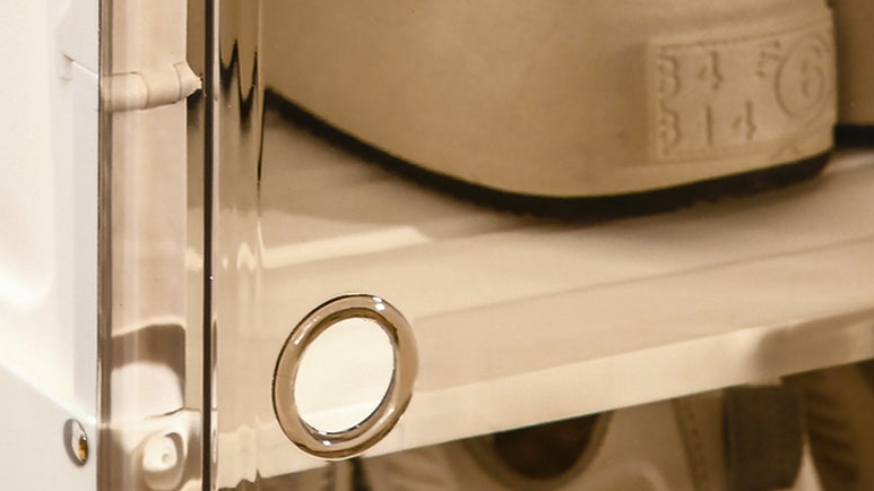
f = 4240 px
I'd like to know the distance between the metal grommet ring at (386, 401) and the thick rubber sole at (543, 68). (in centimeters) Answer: distance from the metal grommet ring at (386, 401) to the thick rubber sole at (543, 68) is roughly 7.7 cm
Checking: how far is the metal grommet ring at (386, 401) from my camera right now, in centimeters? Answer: In camera coordinates, the metal grommet ring at (386, 401) has a depth of 88.5 cm.
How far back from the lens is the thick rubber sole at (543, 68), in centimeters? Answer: The camera is separated from the thick rubber sole at (543, 68) by 88.6 cm.
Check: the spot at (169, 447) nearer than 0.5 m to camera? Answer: Nope.
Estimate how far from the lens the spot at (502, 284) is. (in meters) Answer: From the lens, the spot at (502, 284) is about 0.887 m away.
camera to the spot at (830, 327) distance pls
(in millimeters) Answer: From the viewpoint of this photo, the spot at (830, 327) is 926 mm away.
